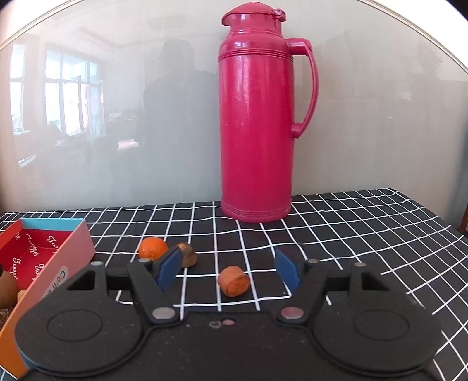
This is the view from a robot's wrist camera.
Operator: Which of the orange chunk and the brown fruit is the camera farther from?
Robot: The brown fruit.
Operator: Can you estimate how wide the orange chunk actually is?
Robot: 3.1cm.
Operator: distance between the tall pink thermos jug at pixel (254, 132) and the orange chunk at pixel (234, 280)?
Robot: 21.9cm.
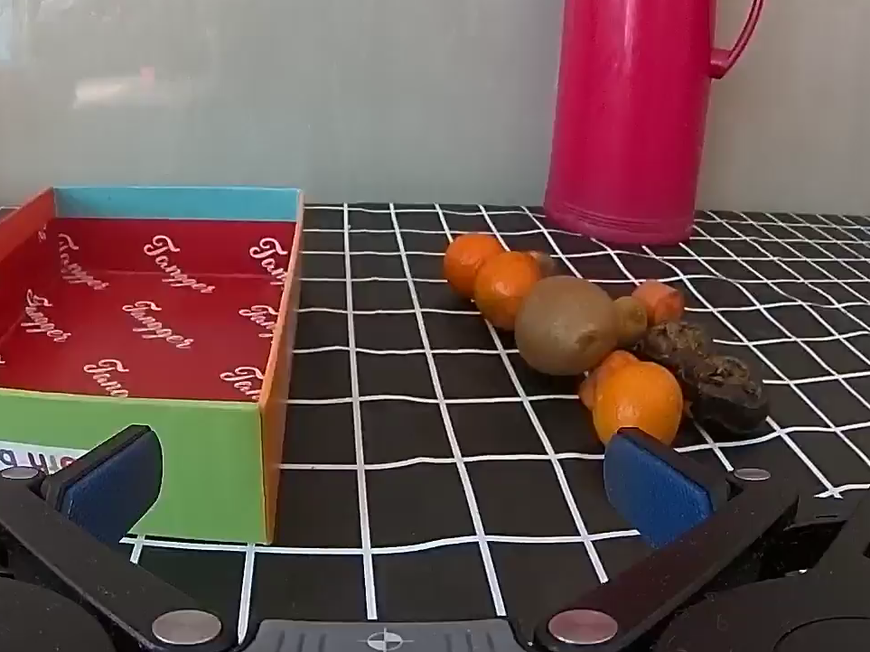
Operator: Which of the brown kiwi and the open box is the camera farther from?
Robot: The brown kiwi.
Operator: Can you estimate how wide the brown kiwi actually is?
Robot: 4.8cm.
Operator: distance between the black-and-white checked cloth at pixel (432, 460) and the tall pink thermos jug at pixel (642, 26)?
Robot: 37.8cm.
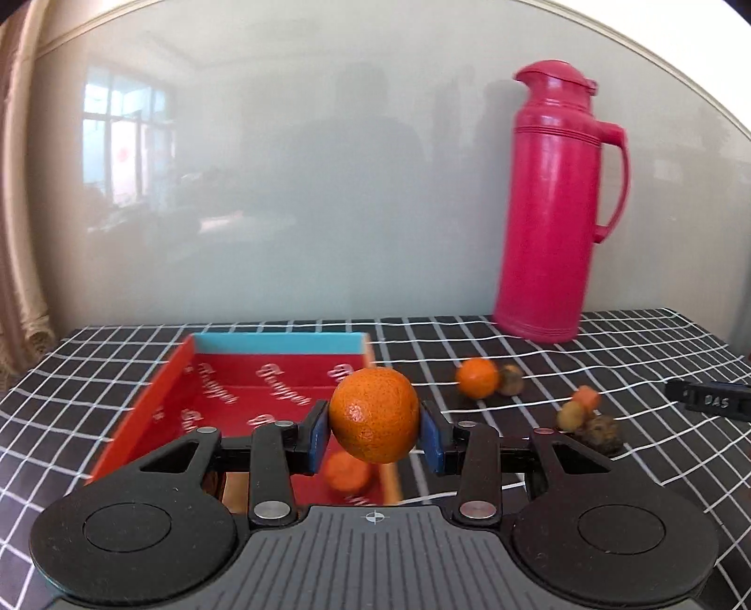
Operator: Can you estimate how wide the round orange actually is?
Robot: 3.4cm.
